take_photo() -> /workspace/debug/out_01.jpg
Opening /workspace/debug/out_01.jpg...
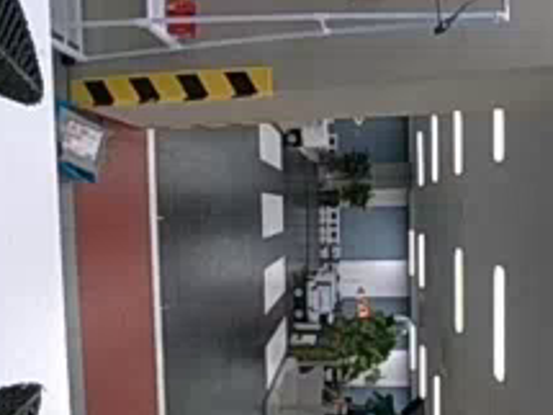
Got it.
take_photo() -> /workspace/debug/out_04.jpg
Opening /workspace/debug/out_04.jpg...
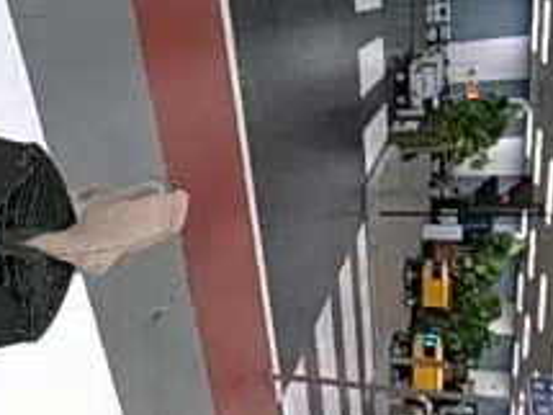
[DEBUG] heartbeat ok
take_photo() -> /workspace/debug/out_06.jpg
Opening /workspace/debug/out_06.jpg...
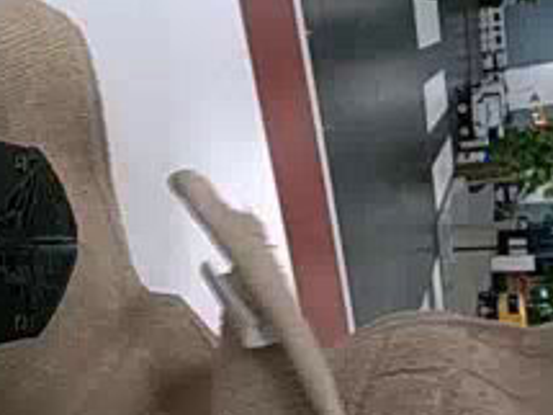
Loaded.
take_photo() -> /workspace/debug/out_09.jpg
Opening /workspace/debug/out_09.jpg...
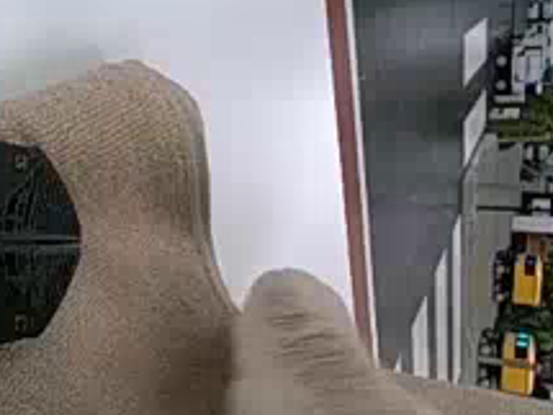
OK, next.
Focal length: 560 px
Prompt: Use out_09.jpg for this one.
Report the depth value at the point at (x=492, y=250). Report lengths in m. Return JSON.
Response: {"result_m": 9.19}

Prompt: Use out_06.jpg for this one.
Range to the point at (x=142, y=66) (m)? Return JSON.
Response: {"result_m": 0.34}

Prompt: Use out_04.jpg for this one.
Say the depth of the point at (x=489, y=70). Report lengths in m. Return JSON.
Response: {"result_m": 13.18}

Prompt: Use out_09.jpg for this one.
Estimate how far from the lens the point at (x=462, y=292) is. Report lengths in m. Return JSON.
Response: {"result_m": 6.74}

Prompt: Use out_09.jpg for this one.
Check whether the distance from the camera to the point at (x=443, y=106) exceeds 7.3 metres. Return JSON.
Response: {"result": false}

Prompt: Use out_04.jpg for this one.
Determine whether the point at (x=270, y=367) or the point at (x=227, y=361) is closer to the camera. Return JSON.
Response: {"result": "point at (x=227, y=361)"}

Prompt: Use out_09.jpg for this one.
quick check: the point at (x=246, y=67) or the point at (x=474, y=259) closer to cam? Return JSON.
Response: {"result": "point at (x=246, y=67)"}

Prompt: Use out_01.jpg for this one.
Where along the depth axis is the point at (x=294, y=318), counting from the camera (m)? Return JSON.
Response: {"result_m": 9.66}

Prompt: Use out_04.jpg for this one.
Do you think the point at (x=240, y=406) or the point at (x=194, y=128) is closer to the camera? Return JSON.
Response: {"result": "point at (x=194, y=128)"}

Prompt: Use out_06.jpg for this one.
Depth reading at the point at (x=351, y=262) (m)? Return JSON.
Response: {"result_m": 3.52}

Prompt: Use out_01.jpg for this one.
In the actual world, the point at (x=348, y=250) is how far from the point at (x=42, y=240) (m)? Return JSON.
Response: {"result_m": 10.80}

